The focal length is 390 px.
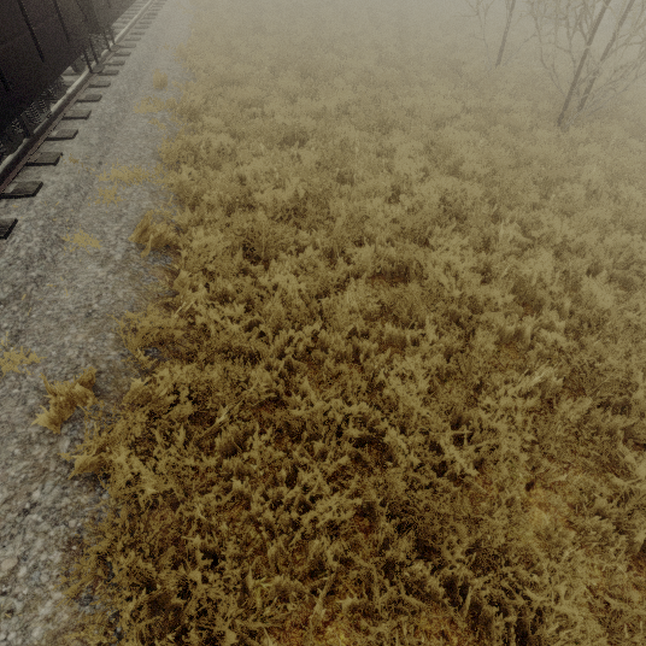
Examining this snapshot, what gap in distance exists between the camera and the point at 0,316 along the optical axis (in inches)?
160

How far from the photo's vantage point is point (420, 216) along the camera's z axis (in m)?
5.60

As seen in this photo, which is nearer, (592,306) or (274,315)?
(274,315)

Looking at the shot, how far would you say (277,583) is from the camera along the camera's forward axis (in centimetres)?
291

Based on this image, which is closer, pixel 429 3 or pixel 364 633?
pixel 364 633

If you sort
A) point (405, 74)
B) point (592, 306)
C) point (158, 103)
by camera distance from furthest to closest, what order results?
point (405, 74), point (158, 103), point (592, 306)

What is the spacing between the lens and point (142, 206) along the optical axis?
19.1 feet

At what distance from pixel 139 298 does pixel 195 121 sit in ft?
20.2

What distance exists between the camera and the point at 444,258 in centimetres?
500

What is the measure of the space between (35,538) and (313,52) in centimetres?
1584

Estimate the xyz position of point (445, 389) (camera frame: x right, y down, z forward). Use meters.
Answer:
(1.34, 0.72, 4.21)

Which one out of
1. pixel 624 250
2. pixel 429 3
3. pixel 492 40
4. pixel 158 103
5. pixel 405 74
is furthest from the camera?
pixel 429 3

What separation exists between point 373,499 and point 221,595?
4.29ft

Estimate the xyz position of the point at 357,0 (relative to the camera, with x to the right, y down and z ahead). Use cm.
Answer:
(224, -2080, 2352)

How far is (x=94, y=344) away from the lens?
398cm

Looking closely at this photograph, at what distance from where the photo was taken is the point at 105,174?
6.18 m

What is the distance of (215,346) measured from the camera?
4.19 meters

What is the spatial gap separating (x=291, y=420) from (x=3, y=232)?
429 cm

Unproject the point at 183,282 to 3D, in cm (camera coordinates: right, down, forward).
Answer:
(-176, -53, 497)

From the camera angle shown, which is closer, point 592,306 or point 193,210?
point 592,306

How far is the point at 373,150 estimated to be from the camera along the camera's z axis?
801cm

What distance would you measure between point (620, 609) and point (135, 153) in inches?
341
